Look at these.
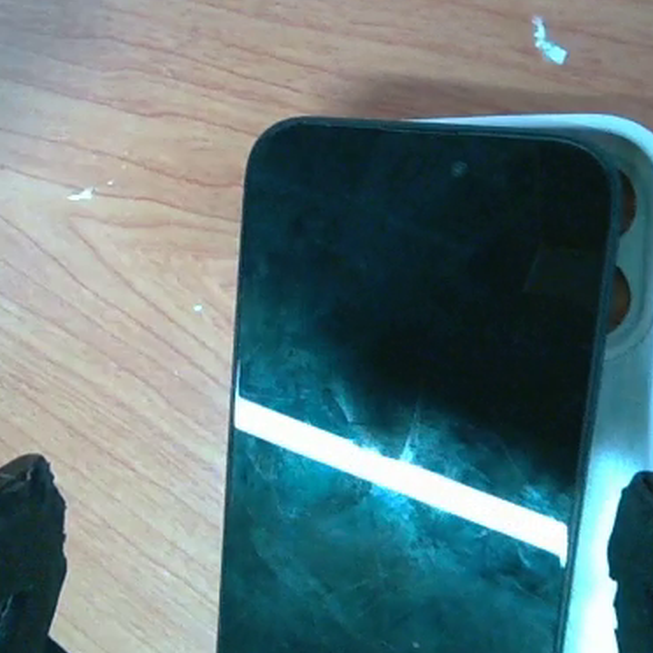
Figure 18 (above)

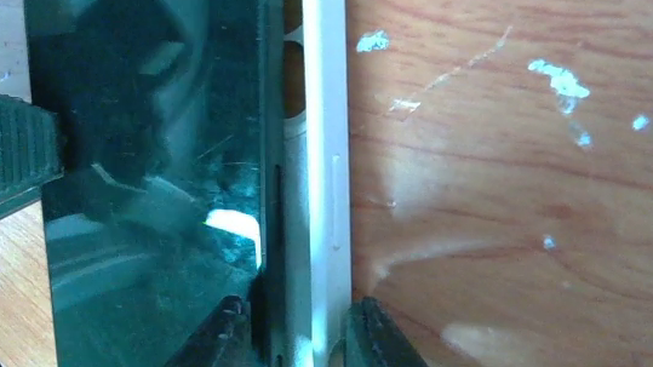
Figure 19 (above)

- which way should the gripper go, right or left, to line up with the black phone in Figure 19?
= left
